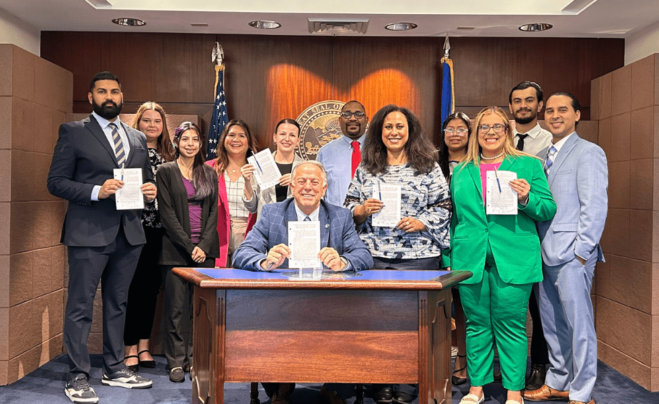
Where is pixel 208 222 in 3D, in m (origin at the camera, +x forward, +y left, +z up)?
(4.44, 0.90, -0.15)

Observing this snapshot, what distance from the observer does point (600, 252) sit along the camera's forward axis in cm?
385

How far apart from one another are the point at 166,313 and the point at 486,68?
3.77 meters

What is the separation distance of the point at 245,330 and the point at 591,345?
226 cm

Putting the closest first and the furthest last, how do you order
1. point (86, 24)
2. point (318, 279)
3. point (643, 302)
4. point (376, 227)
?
point (318, 279) → point (376, 227) → point (643, 302) → point (86, 24)

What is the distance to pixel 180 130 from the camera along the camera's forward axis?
4.51 metres

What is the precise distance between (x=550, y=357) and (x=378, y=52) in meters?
3.31

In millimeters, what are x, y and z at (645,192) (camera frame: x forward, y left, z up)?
(4461, -2356, 68)

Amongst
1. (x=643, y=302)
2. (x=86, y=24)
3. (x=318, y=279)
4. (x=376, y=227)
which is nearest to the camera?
(x=318, y=279)

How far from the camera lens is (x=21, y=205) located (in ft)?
14.6

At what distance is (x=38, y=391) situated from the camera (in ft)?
13.5

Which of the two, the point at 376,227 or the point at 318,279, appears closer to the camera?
the point at 318,279

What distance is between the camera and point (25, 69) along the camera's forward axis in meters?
4.47

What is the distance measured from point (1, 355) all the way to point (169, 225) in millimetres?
1494

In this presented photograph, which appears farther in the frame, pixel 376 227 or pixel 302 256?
pixel 376 227

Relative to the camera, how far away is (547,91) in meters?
5.86

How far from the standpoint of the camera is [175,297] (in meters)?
4.42

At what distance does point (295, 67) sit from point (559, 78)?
2585mm

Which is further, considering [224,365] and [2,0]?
[2,0]

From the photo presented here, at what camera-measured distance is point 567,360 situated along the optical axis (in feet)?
12.8

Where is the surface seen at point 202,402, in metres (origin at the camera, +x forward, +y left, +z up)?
(2.89, 0.61, -0.97)

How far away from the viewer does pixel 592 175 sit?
12.2 ft

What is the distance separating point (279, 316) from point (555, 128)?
2.28 meters
